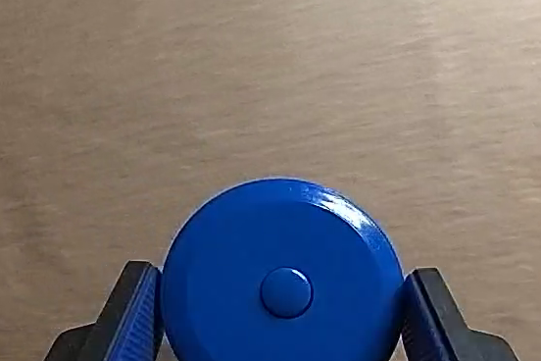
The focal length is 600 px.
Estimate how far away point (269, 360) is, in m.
0.11
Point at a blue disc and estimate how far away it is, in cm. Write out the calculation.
Position in the image: (281, 280)
Endpoints: (160, 292), (400, 303)
Size in the image = √((400 − 160)² + (303 − 292)²) = 240 px
Physical size ≈ 4.8 cm
Distance = focal length × physical size ÷ size in the image = 600 × 4.8 ÷ 240 = 12.0 cm
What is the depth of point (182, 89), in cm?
17.8
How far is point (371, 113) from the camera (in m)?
0.19
